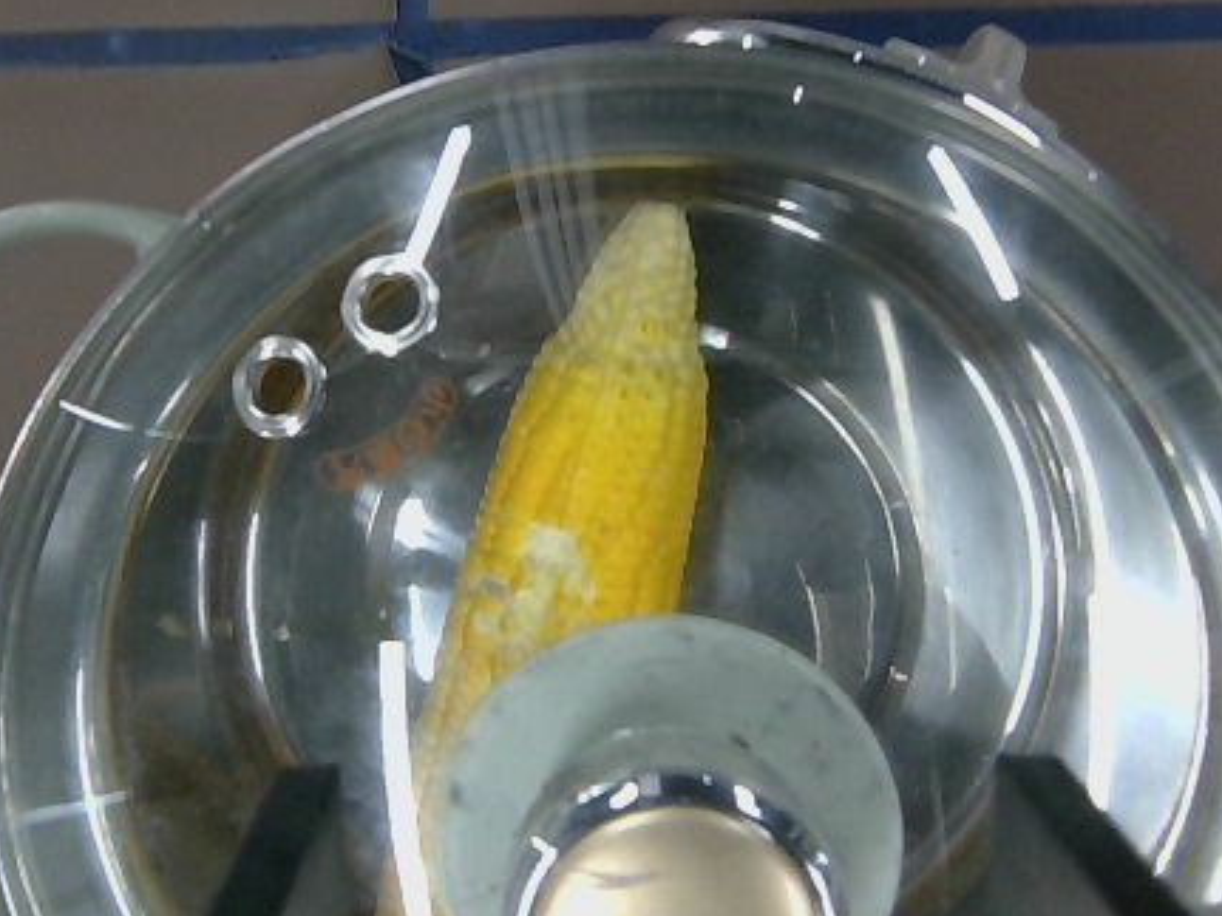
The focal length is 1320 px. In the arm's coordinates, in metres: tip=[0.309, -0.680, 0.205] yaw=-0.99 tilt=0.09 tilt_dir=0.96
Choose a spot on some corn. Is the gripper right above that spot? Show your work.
Corn: pixel (579, 537)
Where the gripper would land: (658, 778)
Offset right in the picture ≈ -0.012 m
Offset up in the picture ≈ 0.014 m
Picture right, in the arm's axes = (cos(yaw), sin(yaw)) = (cos(-0.99), sin(-0.99)) = (0.549, -0.836)
Picture up, in the arm's axes = (-sin(yaw), cos(yaw)) = (0.836, 0.549)
Move = offset right × picture right + offset up × picture up = -0.012 × (0.549, -0.836) + 0.014 × (0.836, 0.549) = (0.005, 0.018) m
Target = tip + move = (0.309, -0.680) + (0.005, 0.018) = (0.314, -0.662) m
Distance to move = √(0.005² + 0.018²) = 0.019 m
Lined up (within 0.02 m)? 0.019 < 0.02, so yes
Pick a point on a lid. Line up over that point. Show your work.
Lid: pixel (1007, 486)
Where the gripper would land: (658, 778)
Offset right in the picture ≈ 0.082 m
Offset up in the picture ≈ 0.018 m
Picture right, in the arm's axes = (cos(yaw), sin(yaw)) = (cos(-0.99), sin(-0.99)) = (0.549, -0.836)
Picture up, in the arm's axes = (-sin(yaw), cos(yaw)) = (0.836, 0.549)
Move = offset right × picture right + offset up × picture up = 0.082 × (0.549, -0.836) + 0.018 × (0.836, 0.549) = (0.060, -0.059) m
Target = tip + move = (0.309, -0.680) + (0.060, -0.059) = (0.369, -0.739) m
Distance to move = √(0.060² + (-0.059)²) = 0.084 m
Lined up already (within 0.02 m)? 0.084 ≥ 0.02, so no
